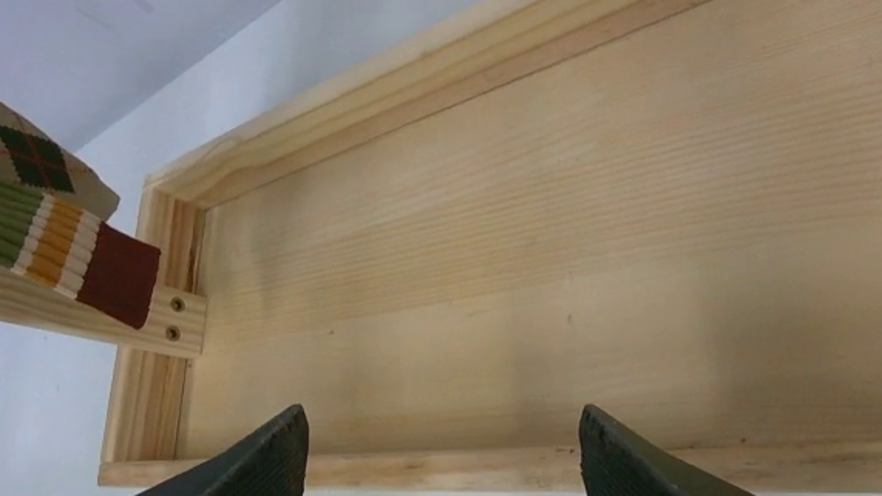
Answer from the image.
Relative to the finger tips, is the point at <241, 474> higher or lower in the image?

In the image, the point at <241, 474> appears lower than the finger tips.

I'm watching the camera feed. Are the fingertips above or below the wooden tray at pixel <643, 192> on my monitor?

The fingertips appear below the wooden tray at pixel <643, 192> in the photo.

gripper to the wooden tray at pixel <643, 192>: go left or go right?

It's right for the wooden tray at pixel <643, 192>.

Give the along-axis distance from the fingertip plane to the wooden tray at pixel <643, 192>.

That'd be 5.9 inches.

